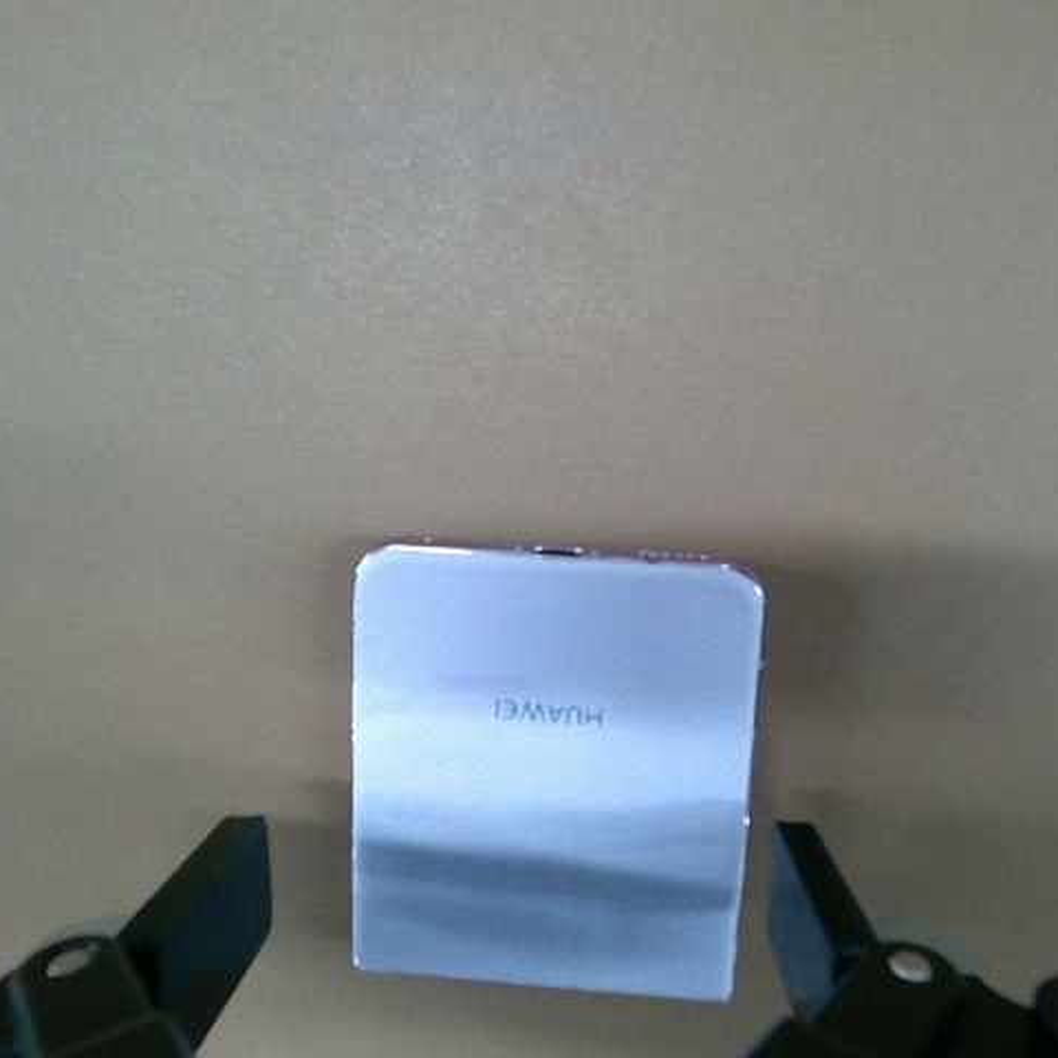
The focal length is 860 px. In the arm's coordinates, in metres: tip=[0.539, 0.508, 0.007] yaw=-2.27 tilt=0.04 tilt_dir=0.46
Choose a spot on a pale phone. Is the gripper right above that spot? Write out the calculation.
Pale phone: pixel (556, 768)
Where the gripper would land: (526, 843)
Error right in the picture ≈ 0.006 m
Error up in the picture ≈ 0.017 m
Picture right, in the arm's axes = (cos(yaw), sin(yaw)) = (cos(-2.27), sin(-2.27)) = (-0.644, -0.765)
Picture up, in the arm's axes = (-sin(yaw), cos(yaw)) = (0.765, -0.644)
Move = error right × picture right + error up × picture up = 0.006 × (-0.644, -0.765) + 0.017 × (0.765, -0.644) = (0.009, -0.016) m
New position = tip + move = (0.539, 0.508) + (0.009, -0.016) = (0.548, 0.492) m
Length of the move = √(0.009² + (-0.016)²) = 0.018 m
Lined up (within 0.02 m)? 0.018 < 0.02, so yes
